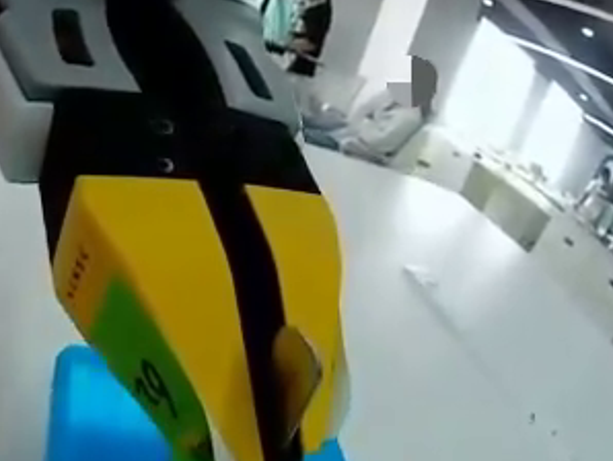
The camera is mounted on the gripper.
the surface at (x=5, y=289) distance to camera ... 22.7 centimeters.
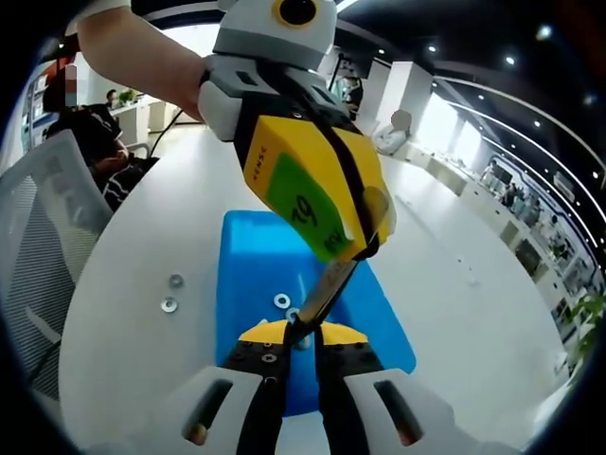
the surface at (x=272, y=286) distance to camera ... 17.9 centimeters.
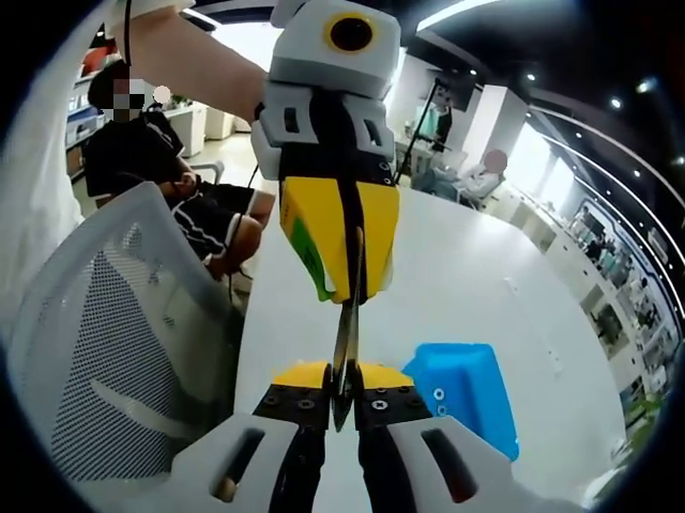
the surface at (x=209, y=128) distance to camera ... 288.0 centimeters.
